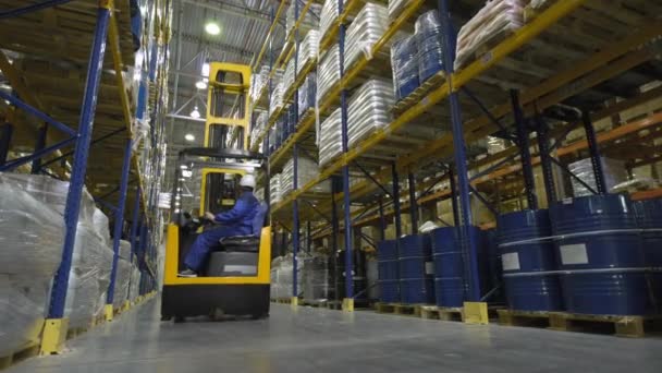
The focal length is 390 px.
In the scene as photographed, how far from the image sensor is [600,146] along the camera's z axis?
621 centimetres

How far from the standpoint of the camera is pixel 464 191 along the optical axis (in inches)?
160

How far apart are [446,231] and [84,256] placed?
3.49 meters

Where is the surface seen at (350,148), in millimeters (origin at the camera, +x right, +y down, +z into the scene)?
(316, -623, 6543)

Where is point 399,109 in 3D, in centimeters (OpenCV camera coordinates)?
(93, -105, 537)

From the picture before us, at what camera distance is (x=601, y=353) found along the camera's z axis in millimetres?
2104

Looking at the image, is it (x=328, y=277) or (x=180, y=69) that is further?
(x=180, y=69)

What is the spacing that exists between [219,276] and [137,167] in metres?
2.87

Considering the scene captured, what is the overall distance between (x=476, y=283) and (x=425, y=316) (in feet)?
3.78

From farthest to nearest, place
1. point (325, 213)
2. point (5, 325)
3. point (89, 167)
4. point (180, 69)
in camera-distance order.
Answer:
point (180, 69) > point (325, 213) > point (89, 167) > point (5, 325)

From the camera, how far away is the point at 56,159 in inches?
195

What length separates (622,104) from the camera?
16.4 feet

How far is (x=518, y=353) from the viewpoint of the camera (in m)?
2.14

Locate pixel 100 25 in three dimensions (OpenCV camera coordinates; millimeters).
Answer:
(-1717, -1198, 2941)

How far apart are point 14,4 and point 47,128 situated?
236cm

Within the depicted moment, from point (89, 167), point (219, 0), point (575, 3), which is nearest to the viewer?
point (575, 3)

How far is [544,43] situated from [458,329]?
297cm

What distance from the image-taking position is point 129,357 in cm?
230

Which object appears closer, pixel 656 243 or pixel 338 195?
pixel 656 243

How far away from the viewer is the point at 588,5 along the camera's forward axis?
3.51m

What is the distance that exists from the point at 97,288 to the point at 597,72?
18.5ft

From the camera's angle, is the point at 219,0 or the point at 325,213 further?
the point at 219,0

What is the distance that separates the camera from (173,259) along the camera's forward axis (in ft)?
15.4
